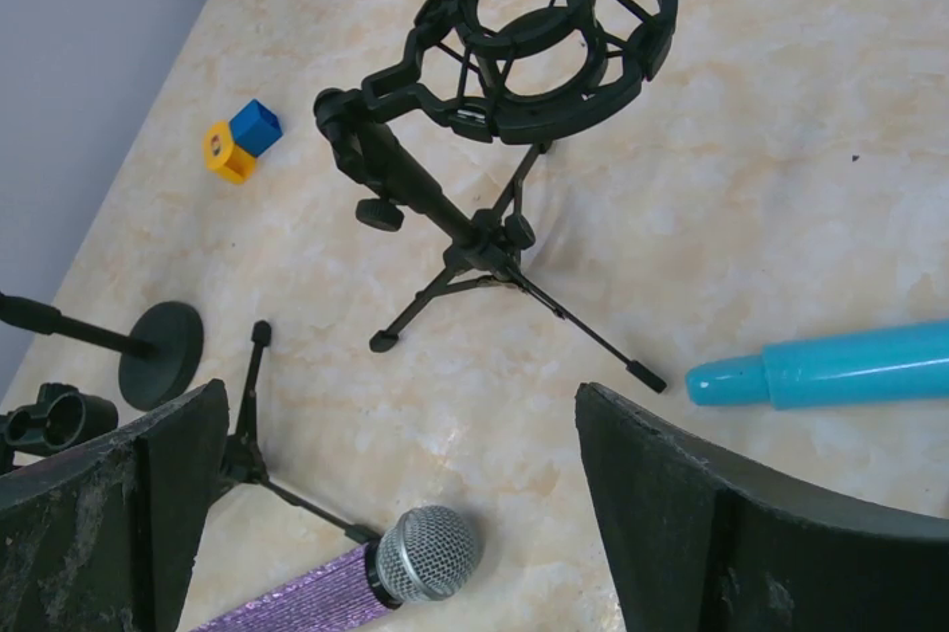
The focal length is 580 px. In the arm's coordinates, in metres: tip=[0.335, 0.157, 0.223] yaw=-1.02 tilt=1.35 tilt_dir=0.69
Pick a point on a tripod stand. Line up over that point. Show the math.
Tripod stand: at (411, 179)
Where the gripper would land: (608, 499)
Offset right in the picture ≈ -0.033 m
Offset up in the picture ≈ 0.124 m
Picture right, in the arm's axes = (cos(yaw), sin(yaw)) = (cos(-1.02), sin(-1.02)) = (0.523, -0.852)
Picture up, in the arm's axes = (-sin(yaw), cos(yaw)) = (0.852, 0.523)
Move = offset right · picture right + offset up · picture up = -0.033 · (0.523, -0.852) + 0.124 · (0.852, 0.523) = (0.088, 0.093) m
Target = tip + move = (0.335, 0.157) + (0.088, 0.093) = (0.423, 0.250) m
Length of the move = √(0.088² + 0.093²) = 0.128 m
Lined up before the move (within 0.02 m)? 0.128 ≥ 0.02, so no
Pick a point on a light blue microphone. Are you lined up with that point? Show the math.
Light blue microphone: at (854, 368)
Where the gripper would land: (608, 499)
Offset right in the picture ≈ 0.120 m
Offset up in the picture ≈ 0.041 m
Picture right, in the arm's axes = (cos(yaw), sin(yaw)) = (cos(-1.02), sin(-1.02)) = (0.523, -0.852)
Picture up, in the arm's axes = (-sin(yaw), cos(yaw)) = (0.852, 0.523)
Move = offset right · picture right + offset up · picture up = 0.120 · (0.523, -0.852) + 0.041 · (0.852, 0.523) = (0.098, -0.081) m
Target = tip + move = (0.335, 0.157) + (0.098, -0.081) = (0.433, 0.076) m
Length of the move = √(0.098² + (-0.081)²) = 0.127 m
Lined up (within 0.02 m)? 0.127 ≥ 0.02, so no
